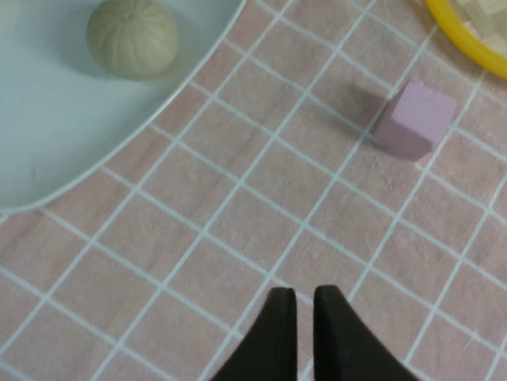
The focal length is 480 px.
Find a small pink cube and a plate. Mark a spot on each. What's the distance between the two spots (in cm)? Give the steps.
Small pink cube: at (412, 127), depth ≈ 29.6 cm
Plate: at (39, 117), depth ≈ 29.8 cm
Offset in the image plane ≈ 23.1 cm
Depth offset = 29.8 − 29.6 = 0.2 cm
Distance = √(offset in the image plane² + depth offset²) = √(23.1² + 0.2²) = 23.1 cm
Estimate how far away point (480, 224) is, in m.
0.323
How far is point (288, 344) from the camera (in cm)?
9.0
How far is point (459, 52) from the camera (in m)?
0.360
